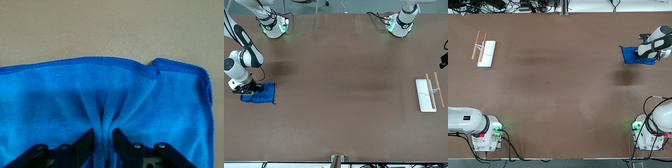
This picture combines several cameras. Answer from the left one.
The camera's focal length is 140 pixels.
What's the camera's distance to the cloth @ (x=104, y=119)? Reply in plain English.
It's about 13.9 cm away.
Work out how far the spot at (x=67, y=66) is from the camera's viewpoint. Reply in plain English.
I'd say 14.5 cm.
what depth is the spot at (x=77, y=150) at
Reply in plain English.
Roughly 10.5 cm from the viewpoint.
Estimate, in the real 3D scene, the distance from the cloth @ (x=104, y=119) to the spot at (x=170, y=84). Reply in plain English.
I get 7.8 cm.
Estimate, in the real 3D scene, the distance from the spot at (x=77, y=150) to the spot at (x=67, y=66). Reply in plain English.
Around 8.1 cm.
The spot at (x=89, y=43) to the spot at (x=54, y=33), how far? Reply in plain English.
roughly 4.0 cm
